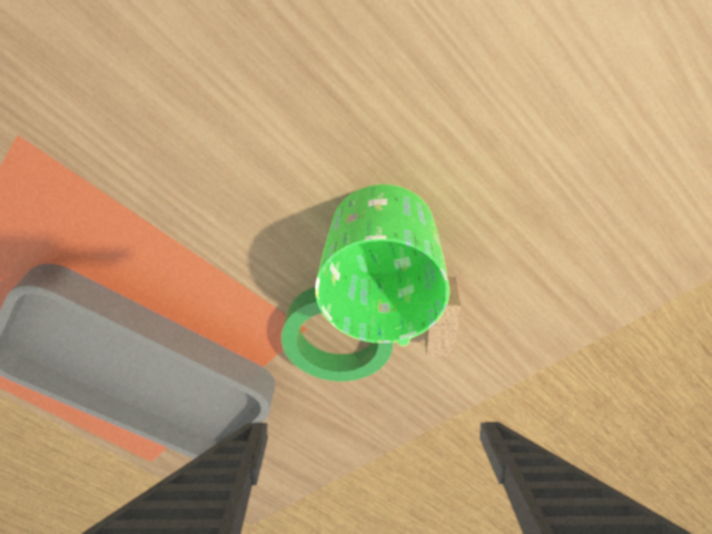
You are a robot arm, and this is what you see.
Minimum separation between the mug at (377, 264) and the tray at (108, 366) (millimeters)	160 millimeters
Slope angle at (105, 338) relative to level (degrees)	0°
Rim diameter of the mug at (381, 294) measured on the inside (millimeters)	91 millimeters
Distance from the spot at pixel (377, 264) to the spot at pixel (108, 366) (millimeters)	305 millimeters
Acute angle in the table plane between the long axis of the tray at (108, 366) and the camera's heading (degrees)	58°
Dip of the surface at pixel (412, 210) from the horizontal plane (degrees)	87°
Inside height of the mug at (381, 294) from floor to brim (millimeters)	80 millimeters
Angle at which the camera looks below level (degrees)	54°
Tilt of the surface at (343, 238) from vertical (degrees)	2°
